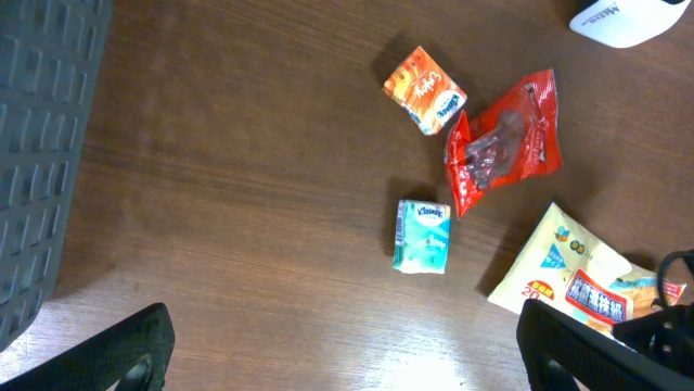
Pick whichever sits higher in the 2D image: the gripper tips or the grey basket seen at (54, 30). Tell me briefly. The grey basket seen at (54, 30) is higher in the 2D image.
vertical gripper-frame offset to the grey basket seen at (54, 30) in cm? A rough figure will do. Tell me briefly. Offset is 7 centimetres up.
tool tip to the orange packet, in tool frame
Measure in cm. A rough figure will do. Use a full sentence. The move is 7 centimetres right, 2 centimetres up and 29 centimetres forward.
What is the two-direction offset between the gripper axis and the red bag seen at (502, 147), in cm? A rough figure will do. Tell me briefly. Move 16 centimetres right and 4 centimetres down.
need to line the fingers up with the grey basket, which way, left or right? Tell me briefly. Left.
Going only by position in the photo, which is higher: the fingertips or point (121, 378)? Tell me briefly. In the photo, the fingertips appear higher than point (121, 378).
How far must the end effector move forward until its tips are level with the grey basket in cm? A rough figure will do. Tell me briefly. Estimated 19 centimetres.
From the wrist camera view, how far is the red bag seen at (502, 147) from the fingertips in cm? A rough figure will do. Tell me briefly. It measures 32 centimetres.
